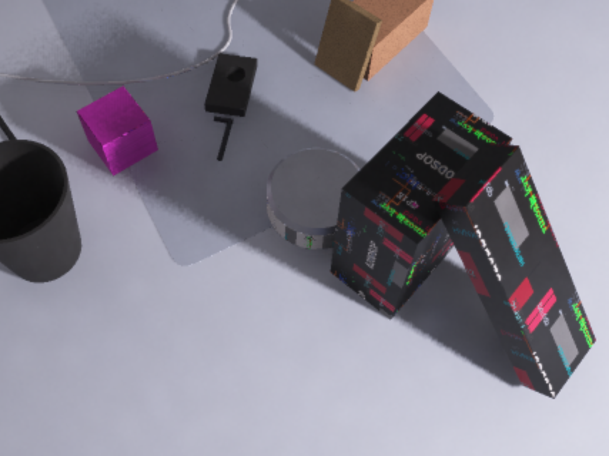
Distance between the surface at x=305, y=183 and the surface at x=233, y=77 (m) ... 0.16 meters
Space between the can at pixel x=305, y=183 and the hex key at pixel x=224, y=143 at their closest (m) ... 0.05 meters
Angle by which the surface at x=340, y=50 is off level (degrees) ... 75°
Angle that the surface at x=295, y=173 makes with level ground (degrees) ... 0°
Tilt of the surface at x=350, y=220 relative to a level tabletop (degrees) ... 90°
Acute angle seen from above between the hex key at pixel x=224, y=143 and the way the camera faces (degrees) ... 7°
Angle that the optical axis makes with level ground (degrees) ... 62°
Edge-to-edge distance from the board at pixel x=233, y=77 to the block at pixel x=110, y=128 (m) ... 0.06 meters
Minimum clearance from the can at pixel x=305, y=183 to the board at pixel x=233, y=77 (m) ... 0.07 meters
